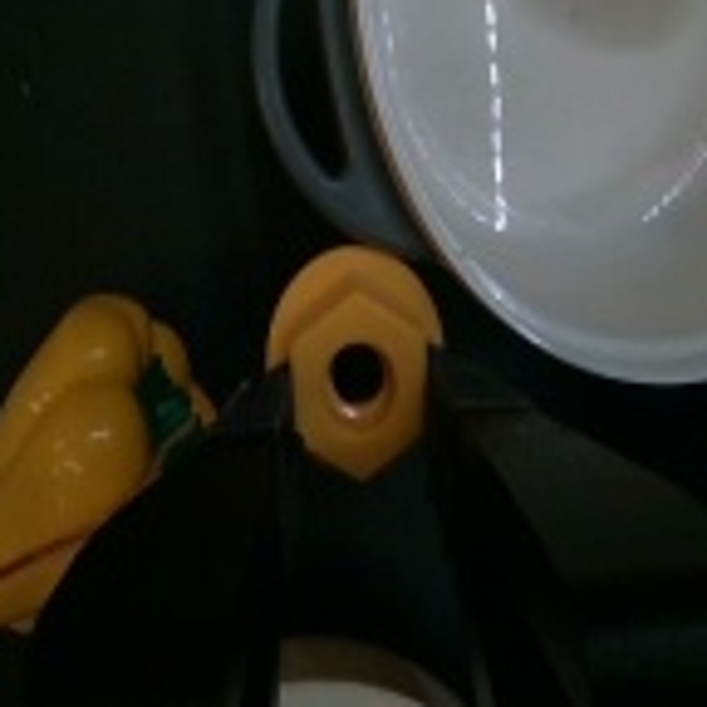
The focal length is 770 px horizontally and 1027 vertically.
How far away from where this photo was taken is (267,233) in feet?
0.638

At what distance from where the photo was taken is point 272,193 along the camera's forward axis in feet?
0.636

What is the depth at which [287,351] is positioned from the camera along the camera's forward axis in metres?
0.133

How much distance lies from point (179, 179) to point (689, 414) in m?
0.141

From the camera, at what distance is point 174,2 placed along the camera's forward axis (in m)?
0.186

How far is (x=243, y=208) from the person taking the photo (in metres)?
0.193

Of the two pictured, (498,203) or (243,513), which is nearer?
(243,513)

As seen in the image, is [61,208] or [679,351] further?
[61,208]

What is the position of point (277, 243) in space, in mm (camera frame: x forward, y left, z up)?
(195, 19, 21)

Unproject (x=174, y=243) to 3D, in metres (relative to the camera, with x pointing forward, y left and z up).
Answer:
(0.192, 0.045, 0.021)

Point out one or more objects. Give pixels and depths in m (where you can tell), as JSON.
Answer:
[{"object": "white pot", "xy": [675, 120], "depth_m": 0.191}, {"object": "yellow pepper", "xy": [41, 463], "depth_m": 0.155}, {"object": "yellow nut", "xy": [346, 365]}]

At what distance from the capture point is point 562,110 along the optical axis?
0.192 metres

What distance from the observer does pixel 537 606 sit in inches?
3.45

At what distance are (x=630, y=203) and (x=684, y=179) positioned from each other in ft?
0.043

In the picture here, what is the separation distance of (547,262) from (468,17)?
49 millimetres

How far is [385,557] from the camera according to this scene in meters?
0.205

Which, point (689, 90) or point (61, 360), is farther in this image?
point (689, 90)
